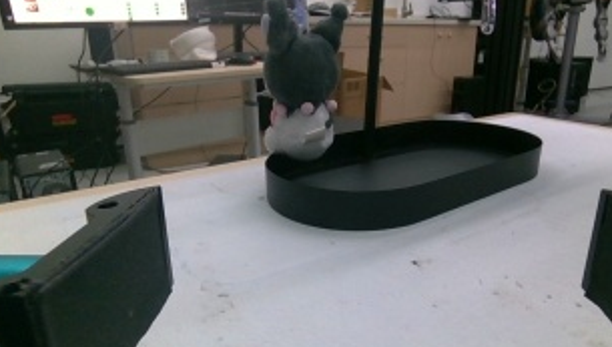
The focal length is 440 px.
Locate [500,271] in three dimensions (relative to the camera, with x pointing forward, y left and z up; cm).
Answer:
(24.7, -11.4, -5.8)

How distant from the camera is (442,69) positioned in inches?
127.55

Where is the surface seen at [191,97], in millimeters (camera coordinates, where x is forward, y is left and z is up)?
(2423, 618, 414)

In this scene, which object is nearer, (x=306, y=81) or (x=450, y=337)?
(x=450, y=337)

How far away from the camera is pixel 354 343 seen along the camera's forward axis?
0.642ft

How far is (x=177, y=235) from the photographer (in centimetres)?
30.9

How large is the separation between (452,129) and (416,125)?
4.8cm

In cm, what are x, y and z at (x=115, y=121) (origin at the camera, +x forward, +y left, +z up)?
(255.6, 108.1, 29.6)

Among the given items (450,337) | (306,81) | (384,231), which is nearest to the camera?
(450,337)

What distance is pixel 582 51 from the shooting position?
12.330 feet

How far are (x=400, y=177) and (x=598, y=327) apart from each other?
9.06 inches

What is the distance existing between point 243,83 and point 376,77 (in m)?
1.636

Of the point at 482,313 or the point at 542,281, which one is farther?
the point at 542,281

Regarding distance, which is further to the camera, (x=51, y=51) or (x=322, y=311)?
(x=51, y=51)

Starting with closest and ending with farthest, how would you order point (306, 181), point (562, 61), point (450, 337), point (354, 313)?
point (450, 337), point (354, 313), point (306, 181), point (562, 61)

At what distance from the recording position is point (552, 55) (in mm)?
3286

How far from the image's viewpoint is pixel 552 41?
328.4 centimetres

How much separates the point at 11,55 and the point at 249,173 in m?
2.808

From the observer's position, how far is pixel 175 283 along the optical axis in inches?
9.82

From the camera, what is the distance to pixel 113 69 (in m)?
1.425

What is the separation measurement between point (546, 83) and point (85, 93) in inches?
130.33

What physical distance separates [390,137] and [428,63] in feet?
9.514

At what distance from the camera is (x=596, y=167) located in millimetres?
425
